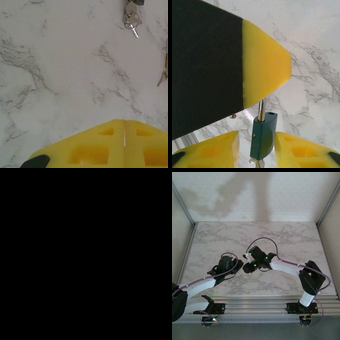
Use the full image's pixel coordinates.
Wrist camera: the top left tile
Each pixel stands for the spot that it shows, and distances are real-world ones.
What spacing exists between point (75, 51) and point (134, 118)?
139 millimetres

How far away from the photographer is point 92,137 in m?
0.08

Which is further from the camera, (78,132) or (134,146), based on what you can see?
(78,132)

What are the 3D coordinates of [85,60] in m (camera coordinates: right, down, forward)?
(0.002, -0.022, 0.223)

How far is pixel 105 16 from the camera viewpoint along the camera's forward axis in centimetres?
23.4

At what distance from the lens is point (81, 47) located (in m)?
0.22

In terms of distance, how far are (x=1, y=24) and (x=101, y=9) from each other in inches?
4.08

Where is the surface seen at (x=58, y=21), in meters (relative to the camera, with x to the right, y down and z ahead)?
(-0.021, -0.052, 0.194)

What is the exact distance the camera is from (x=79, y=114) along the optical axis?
0.23 m

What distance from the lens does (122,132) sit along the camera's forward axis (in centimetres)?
7.9

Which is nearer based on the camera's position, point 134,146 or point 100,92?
point 134,146

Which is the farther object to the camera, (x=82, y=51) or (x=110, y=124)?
(x=82, y=51)

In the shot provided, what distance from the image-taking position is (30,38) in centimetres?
17.9

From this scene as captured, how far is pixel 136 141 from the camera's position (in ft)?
0.24

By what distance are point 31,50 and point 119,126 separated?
0.12 m

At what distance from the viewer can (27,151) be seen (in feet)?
0.63

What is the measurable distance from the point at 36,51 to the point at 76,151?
0.12m
